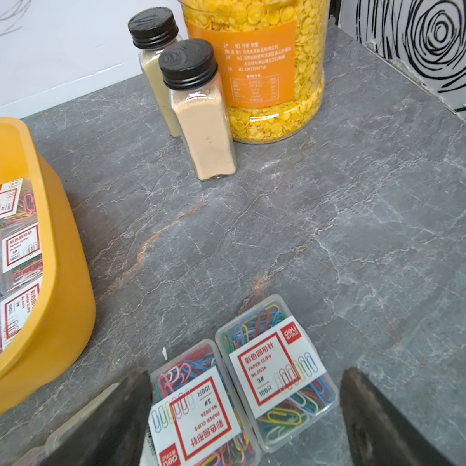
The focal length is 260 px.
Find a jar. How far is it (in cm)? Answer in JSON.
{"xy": [189, 66], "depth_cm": 18.4}
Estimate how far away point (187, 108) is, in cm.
20.4
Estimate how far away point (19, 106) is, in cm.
40.5
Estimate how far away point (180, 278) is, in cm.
22.3
